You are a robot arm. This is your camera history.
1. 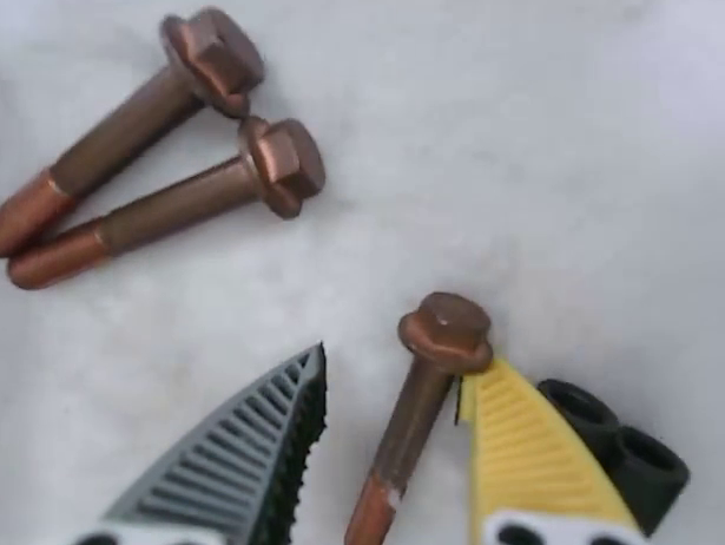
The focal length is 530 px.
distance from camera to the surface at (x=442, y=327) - 11cm
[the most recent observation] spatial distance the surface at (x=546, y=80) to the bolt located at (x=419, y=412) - 7cm
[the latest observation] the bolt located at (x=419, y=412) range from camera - 12cm
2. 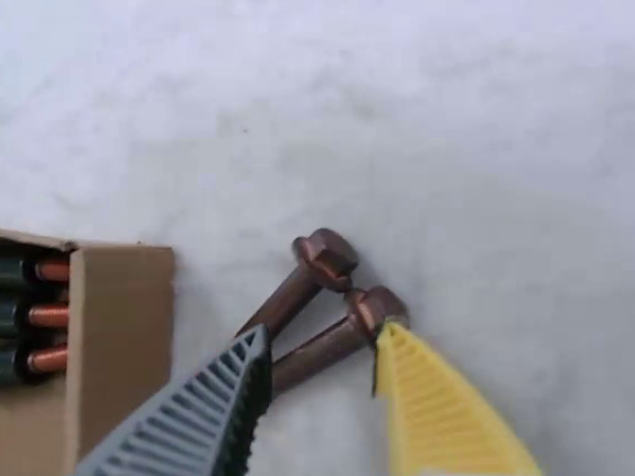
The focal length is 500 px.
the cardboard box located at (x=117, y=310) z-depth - 15cm
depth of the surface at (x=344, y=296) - 15cm
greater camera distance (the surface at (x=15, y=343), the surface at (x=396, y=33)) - the surface at (x=15, y=343)
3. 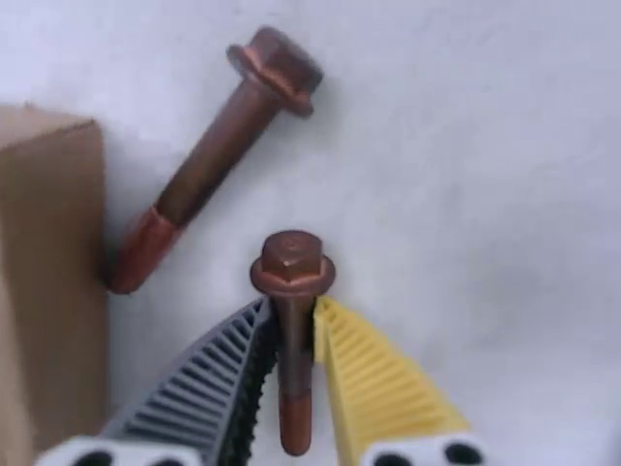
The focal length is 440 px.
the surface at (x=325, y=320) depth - 11cm
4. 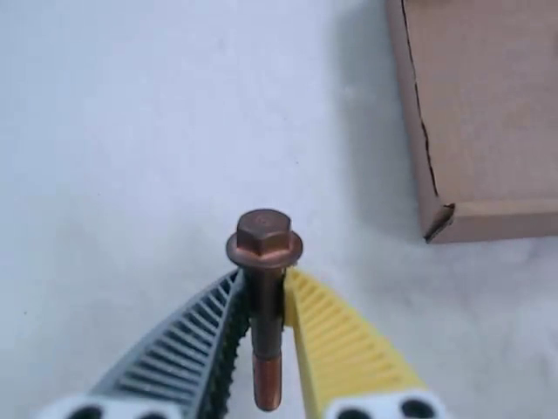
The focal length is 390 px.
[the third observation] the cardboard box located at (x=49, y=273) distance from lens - 9cm
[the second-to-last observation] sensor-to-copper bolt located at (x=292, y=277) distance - 11cm
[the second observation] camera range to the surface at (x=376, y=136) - 15cm
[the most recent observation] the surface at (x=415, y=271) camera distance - 17cm
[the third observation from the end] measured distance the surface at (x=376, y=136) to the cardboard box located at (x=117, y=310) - 9cm
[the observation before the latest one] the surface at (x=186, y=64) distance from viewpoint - 10cm
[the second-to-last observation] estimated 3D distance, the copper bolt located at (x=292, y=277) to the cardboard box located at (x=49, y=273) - 5cm
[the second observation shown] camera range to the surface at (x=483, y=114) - 13cm
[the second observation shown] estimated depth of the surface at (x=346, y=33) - 15cm
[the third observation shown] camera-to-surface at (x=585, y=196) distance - 12cm
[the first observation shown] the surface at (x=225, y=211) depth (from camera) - 11cm
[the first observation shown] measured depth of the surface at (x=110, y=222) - 11cm
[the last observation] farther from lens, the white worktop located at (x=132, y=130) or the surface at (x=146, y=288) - the white worktop located at (x=132, y=130)
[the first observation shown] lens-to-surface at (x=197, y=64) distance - 10cm
